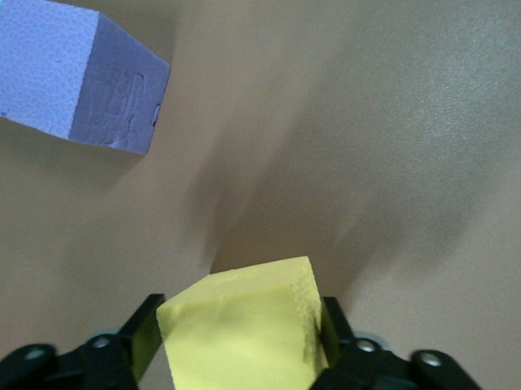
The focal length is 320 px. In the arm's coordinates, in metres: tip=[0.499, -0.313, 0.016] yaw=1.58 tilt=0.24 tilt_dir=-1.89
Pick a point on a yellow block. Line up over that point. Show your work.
Yellow block: at (244, 324)
Spot straight below the gripper: (243, 317)
Gap right in the image ≈ 0.012 m
Gap up in the image ≈ 0.012 m (as if seen from straight overhead; perspective puts the point's pixel below the landing spot)
Image right, in the arm's axes = (cos(yaw), sin(yaw)) = (cos(1.58), sin(1.58)) = (-0.009, 1.000)
Image up, in the arm's axes = (-sin(yaw), cos(yaw)) = (-1.000, -0.009)
Move = gap right × image right + gap up × image up = 0.012 × (-0.009, 1.000) + 0.012 × (-1.000, -0.009) = (-0.012, 0.012) m
Target = tip + move = (0.499, -0.313) + (-0.012, 0.012) = (0.487, -0.301) m
Length of the move = √((-0.012)² + 0.012²) = 0.017 m
Lined up to begin with (within 0.02 m)? 0.017 < 0.02, so yes
